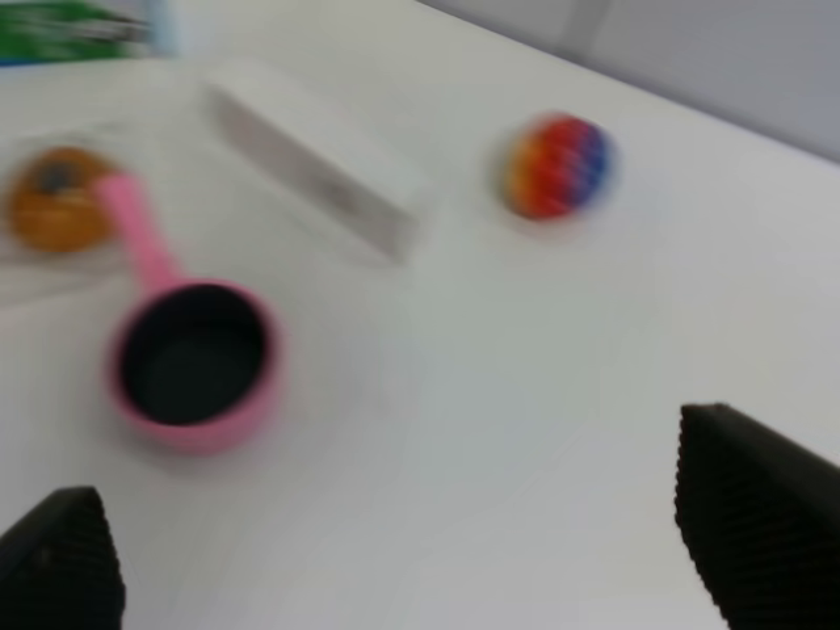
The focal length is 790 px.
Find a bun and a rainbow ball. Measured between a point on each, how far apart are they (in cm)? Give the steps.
Bun: at (51, 197), depth: about 43.8 cm
Rainbow ball: at (558, 163), depth: about 46.5 cm
Gap across the image: about 28.4 cm
Depth gap = 46.5 - 43.8 = 2.7 cm
Straight-line distance = sqrt(gap across the image^2 + depth gap^2) = sqrt(28.4^2 + 2.7^2) = 28.5 cm
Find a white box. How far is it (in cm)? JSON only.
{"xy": [315, 172], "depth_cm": 45.9}
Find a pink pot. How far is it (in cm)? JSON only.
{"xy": [194, 362], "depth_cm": 43.1}
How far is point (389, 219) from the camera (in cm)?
45.1
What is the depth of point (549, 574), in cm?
40.1
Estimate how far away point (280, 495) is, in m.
0.406
